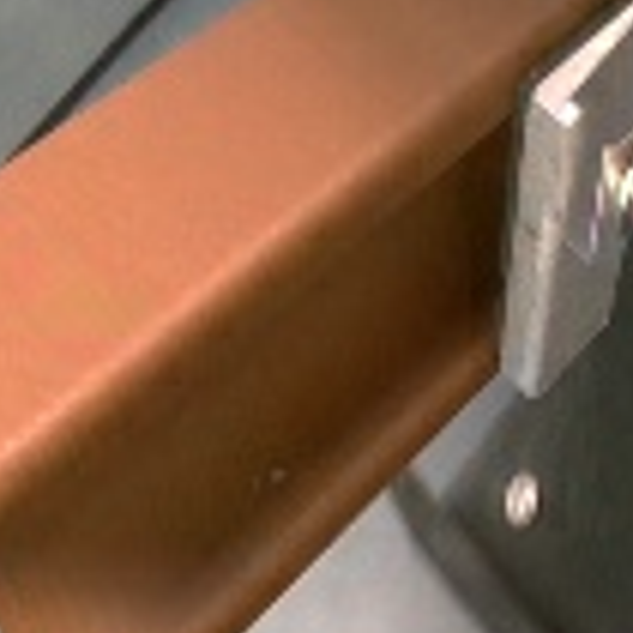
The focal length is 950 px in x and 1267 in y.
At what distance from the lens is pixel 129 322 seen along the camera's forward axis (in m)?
0.10

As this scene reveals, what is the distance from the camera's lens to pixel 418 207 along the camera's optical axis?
12.4 centimetres

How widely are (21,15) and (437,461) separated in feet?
0.71

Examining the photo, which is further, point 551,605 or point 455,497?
point 455,497

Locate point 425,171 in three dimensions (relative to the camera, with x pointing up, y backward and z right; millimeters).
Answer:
(13, -115, 13)

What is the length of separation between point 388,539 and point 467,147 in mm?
213

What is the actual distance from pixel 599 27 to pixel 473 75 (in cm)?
1.9

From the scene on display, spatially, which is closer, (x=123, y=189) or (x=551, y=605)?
(x=123, y=189)

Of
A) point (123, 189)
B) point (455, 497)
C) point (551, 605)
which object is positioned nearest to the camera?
point (123, 189)

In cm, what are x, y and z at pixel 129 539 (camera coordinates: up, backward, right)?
(-2.0, -11.4, -2.2)

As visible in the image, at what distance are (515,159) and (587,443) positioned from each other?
19.5cm

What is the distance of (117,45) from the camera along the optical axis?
0.42 metres

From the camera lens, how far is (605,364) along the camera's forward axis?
0.31 m

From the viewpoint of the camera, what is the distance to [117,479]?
0.359 ft

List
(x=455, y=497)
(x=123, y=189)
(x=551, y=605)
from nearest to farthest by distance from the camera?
(x=123, y=189) < (x=551, y=605) < (x=455, y=497)

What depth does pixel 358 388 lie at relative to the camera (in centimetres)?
13.3

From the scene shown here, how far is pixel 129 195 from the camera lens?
0.11m

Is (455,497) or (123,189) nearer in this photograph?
(123,189)

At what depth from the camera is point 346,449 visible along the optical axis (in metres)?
0.13

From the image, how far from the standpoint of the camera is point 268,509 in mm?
128

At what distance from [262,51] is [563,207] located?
4.1cm

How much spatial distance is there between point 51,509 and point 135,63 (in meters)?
0.34

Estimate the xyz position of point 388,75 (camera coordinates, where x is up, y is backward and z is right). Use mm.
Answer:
(22, -117, 9)
